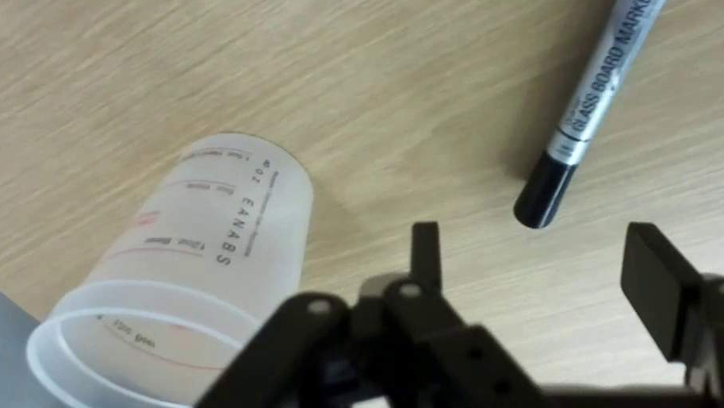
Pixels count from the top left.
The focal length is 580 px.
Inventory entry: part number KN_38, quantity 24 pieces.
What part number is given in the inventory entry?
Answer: The part number is KN_38.
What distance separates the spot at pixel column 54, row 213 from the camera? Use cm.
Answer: 33.1 cm
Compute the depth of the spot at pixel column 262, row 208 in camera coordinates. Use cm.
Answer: 24.5 cm
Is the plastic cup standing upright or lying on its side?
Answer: The cup is lying on its side.
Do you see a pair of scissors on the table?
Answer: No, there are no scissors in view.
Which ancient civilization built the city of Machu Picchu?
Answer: The Inca
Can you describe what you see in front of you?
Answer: I see a translucent plastic cup with printed markings and a glass board marker with a black cap on a light wood-grain surface, with dark gripper parts at the bottom and right edges.
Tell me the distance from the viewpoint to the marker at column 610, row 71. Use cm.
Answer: 21.5 cm
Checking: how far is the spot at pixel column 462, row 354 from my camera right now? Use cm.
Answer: 9.4 cm
